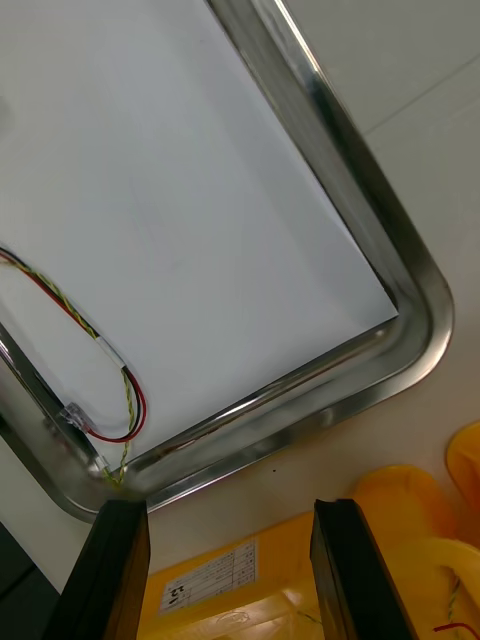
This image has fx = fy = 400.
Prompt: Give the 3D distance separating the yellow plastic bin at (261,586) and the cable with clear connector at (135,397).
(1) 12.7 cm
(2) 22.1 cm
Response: (1) 12.7 cm

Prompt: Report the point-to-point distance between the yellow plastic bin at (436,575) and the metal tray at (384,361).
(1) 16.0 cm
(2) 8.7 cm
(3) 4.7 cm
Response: (1) 16.0 cm

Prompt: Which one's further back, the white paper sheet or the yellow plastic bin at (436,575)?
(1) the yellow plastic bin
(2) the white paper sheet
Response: (1) the yellow plastic bin

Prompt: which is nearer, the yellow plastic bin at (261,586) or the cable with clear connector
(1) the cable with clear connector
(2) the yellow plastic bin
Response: (2) the yellow plastic bin

